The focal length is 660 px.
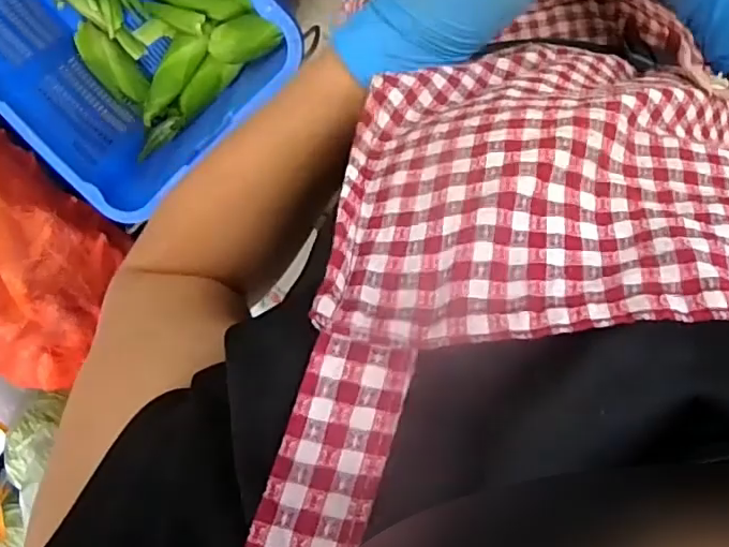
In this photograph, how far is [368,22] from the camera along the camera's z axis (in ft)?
0.98

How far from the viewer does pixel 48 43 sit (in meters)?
1.17

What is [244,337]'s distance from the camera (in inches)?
7.54

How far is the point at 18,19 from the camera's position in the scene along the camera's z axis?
112.4 centimetres

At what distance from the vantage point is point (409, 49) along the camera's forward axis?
0.966 feet
